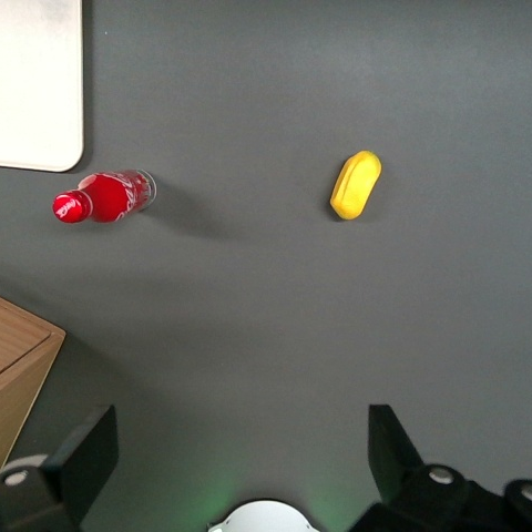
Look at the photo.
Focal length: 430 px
- Which side of the gripper, from the camera's view, would a correct description put the cap at column 73, row 204 on, right or left?
- Left.
- To slide the cap at column 73, row 204 to the horizontal centre of the photo, which way should it move, left or right?
- Right.
